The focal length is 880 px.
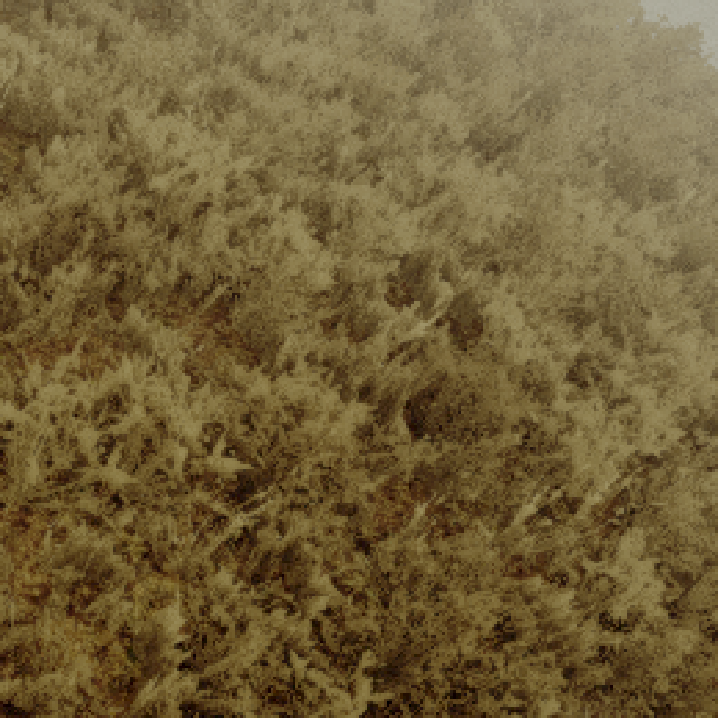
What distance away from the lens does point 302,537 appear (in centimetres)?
376

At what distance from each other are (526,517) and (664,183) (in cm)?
510

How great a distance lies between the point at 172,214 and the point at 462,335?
208cm

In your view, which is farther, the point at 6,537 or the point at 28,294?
the point at 28,294

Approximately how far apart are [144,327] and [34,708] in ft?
5.85

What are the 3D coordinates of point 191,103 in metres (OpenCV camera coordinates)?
(-1.06, -1.60, 5.32)

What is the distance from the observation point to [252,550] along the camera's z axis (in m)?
3.59

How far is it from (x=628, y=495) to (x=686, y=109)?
6.42 m

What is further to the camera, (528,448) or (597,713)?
(528,448)

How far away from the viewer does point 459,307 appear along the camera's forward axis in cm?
579

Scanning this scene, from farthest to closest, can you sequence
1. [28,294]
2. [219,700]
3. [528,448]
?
[528,448], [28,294], [219,700]

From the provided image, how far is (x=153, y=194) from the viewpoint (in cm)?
477

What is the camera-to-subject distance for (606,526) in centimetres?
537

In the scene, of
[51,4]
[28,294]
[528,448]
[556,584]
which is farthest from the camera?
[51,4]

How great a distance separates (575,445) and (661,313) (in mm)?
1798

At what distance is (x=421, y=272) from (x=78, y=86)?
2406mm

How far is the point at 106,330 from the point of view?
4.09 metres

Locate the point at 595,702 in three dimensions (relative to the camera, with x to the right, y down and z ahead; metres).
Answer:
(1.02, 1.56, 4.48)

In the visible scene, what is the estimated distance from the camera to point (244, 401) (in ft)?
12.8

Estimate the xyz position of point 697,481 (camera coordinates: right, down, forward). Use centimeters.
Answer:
(188, 68, 569)

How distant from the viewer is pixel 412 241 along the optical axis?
17.4ft

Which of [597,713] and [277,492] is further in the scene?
[597,713]

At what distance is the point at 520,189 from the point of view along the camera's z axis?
691 centimetres
